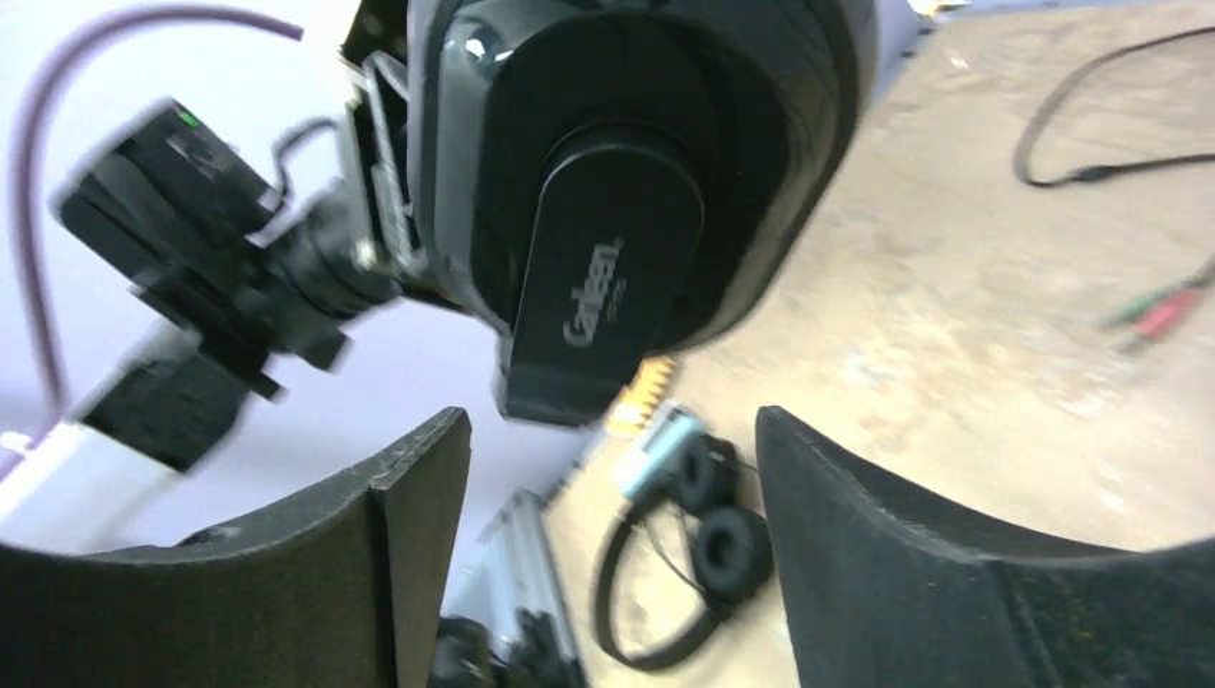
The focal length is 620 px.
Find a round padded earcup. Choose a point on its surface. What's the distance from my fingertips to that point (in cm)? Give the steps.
Where the fingertips would meet: at (612, 417), depth ≈ 15.0 cm
Round padded earcup: at (731, 545), depth ≈ 46.6 cm
Ahead = object depth − fingertip depth = 46.6 − 15.0 = 31.6 cm
Right of the fingertips ≈ 8.6 cm
Down from the fingertips ≈ 12.8 cm
Straight-line distance = √(ahead² + right² + down²) = √(31.6² + 8.6² + 12.8²) = 35.2 cm
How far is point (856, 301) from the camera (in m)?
0.534
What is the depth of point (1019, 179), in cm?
46.8
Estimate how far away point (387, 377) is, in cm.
69.7
